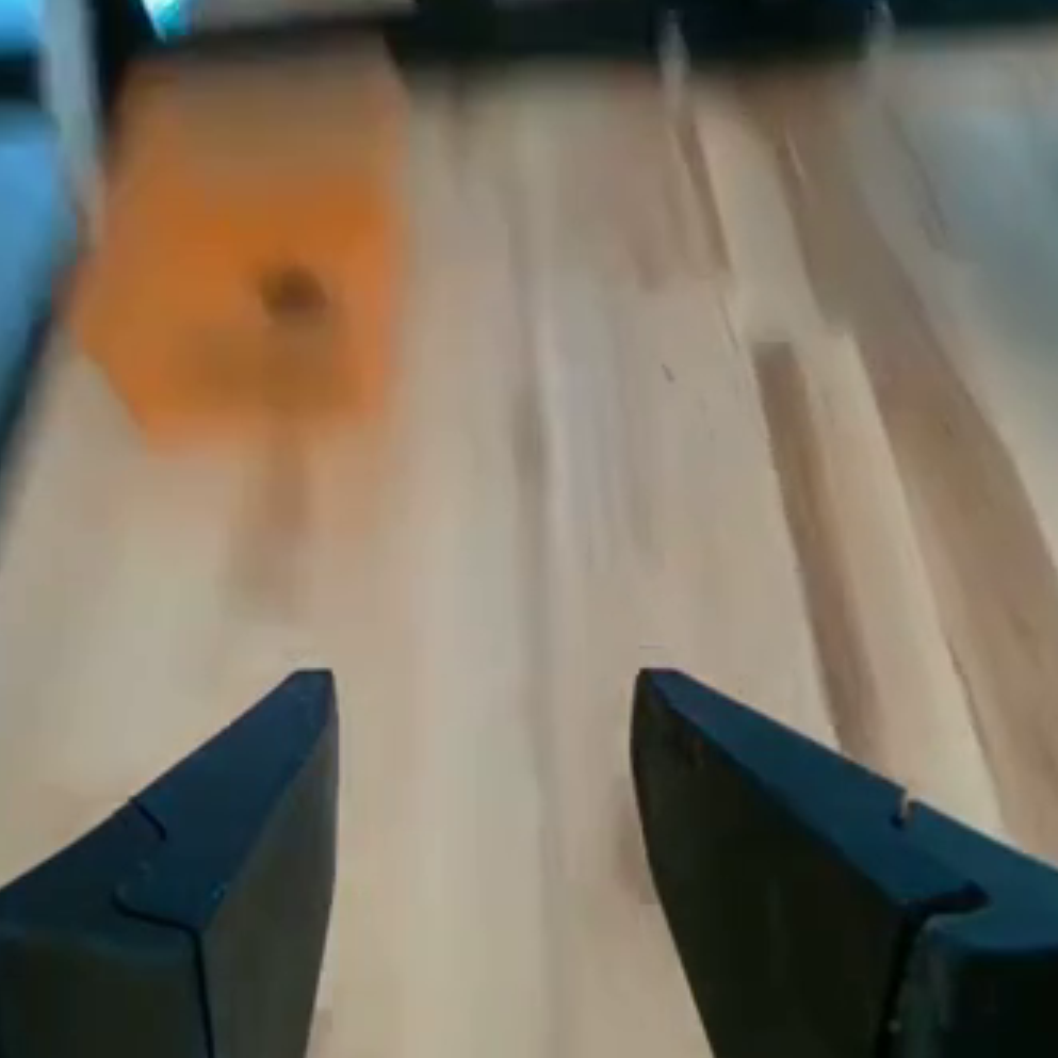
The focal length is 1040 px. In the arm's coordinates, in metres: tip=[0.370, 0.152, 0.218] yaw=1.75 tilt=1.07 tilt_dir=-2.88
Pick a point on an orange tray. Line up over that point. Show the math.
Orange tray: pixel (241, 263)
Where the gripper would land: below the picture
Offset right in the picture ≈ -0.123 m
Offset up in the picture ≈ 0.376 m
Picture right, in the arm's axes = (cos(yaw), sin(yaw)) = (cos(1.75), sin(1.75)) = (-0.178, 0.984)
Picture up, in the arm's axes = (-sin(yaw), cos(yaw)) = (-0.984, -0.178)
Move = offset right × picture right + offset up × picture up = -0.123 × (-0.178, 0.984) + 0.376 × (-0.984, -0.178) = (-0.348, -0.188) m
New position = tip + move = (0.370, 0.152) + (-0.348, -0.188) = (0.022, -0.036) m
Distance to move = √((-0.348)² + (-0.188)²) = 0.396 m
Already lined up (within 0.02 m)? 0.396 ≥ 0.02, so no
